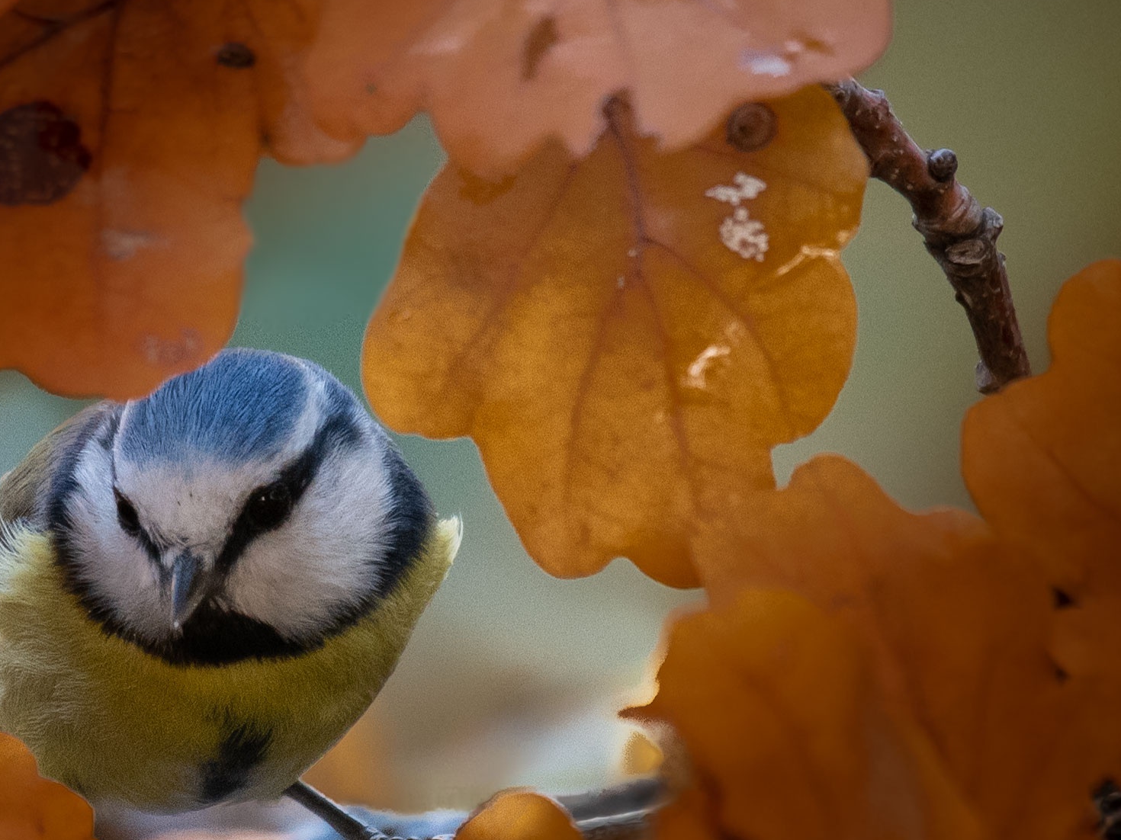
- In this picture, how far from the camera is the bare twig seen at 945,231 (millimetres)? No need to be exact. Number only.
= 212
